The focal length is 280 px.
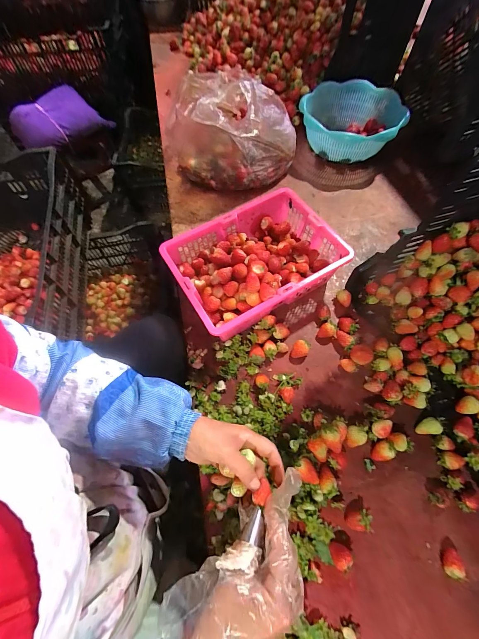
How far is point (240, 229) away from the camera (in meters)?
0.543

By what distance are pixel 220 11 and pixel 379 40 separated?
538 mm

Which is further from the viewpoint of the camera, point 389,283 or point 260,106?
point 260,106

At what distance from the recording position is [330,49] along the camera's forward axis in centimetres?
82.8

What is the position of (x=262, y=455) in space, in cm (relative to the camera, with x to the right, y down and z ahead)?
(2.8, 16.8, 34.4)

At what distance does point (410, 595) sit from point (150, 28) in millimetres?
1687

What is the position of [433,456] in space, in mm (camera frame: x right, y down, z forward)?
(286, 202, 410)

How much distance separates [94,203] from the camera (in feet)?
4.026

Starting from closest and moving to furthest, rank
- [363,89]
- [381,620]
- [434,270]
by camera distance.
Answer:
[381,620]
[434,270]
[363,89]

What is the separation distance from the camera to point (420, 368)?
1.450 feet

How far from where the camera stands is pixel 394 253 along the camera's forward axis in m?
0.459

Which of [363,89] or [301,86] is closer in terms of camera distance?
[363,89]

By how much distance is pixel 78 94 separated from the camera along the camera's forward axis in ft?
3.261

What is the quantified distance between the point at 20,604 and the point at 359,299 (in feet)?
1.798

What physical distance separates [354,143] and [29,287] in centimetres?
86.9

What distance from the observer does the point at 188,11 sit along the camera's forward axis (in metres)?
1.009

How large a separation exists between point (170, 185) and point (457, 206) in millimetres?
587

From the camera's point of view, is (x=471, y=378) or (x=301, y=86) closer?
(x=471, y=378)

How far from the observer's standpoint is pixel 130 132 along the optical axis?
1131 millimetres

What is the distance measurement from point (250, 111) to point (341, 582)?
0.797 m

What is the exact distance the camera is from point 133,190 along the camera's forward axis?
1130 millimetres

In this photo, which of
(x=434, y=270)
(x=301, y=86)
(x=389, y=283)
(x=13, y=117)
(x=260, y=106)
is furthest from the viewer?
(x=13, y=117)

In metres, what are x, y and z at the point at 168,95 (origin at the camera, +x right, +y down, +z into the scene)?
(-0.212, -0.673, 0.835)
